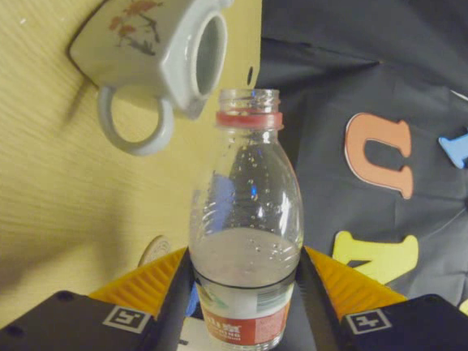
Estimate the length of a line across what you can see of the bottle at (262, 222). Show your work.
Actual size ≈ 5.0 cm
Edge pixels: (191, 222), (302, 222)
Apparent size = 302 - 191 = 111 px
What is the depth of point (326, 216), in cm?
74.2
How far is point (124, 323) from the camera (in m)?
0.061
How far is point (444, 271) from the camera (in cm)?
59.3
